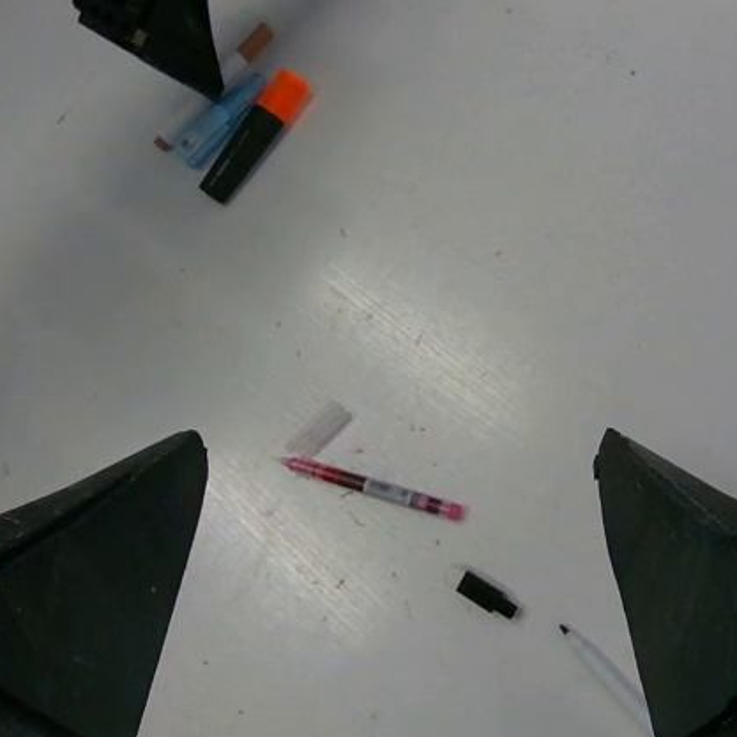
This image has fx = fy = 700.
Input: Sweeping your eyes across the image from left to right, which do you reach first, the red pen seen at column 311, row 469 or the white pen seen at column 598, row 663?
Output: the red pen
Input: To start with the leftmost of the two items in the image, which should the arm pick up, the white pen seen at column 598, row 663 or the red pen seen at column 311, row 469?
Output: the red pen
